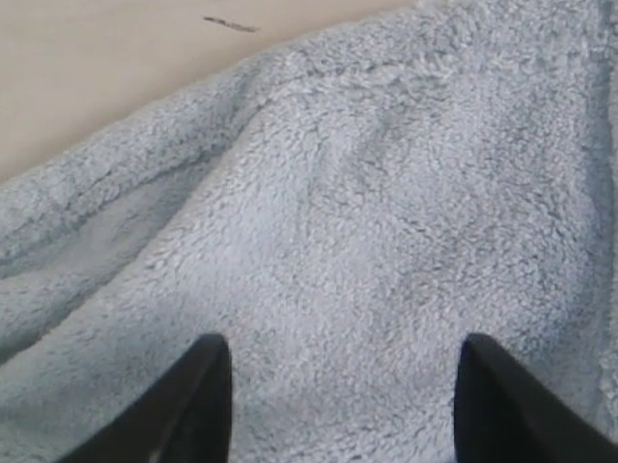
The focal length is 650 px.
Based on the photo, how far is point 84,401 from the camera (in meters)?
0.18

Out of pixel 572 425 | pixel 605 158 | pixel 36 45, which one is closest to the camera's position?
pixel 572 425

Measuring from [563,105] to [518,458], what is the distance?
0.350 ft

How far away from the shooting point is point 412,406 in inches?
6.56

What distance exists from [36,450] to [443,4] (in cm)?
16.1

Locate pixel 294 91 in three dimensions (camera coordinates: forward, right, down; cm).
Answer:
(17.4, -0.4, -3.7)

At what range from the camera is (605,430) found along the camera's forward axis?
0.15 metres

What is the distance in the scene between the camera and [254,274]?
178 millimetres

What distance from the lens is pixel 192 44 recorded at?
20.0cm

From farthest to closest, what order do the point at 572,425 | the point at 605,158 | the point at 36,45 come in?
the point at 36,45
the point at 605,158
the point at 572,425

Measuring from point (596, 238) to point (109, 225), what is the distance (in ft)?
0.45

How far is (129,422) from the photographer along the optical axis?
0.288 feet

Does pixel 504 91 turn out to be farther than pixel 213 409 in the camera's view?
Yes

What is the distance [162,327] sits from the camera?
0.18 meters

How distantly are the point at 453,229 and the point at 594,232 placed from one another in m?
0.04

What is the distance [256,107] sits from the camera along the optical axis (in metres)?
0.18

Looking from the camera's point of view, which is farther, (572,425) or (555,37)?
(555,37)

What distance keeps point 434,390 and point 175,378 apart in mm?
87

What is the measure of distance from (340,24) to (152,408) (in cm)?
12.8

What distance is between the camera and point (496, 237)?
0.17m

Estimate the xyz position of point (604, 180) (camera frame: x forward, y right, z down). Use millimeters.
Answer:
(158, 73, -13)

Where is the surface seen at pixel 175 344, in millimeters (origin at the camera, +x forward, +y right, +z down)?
(178, -35, 30)
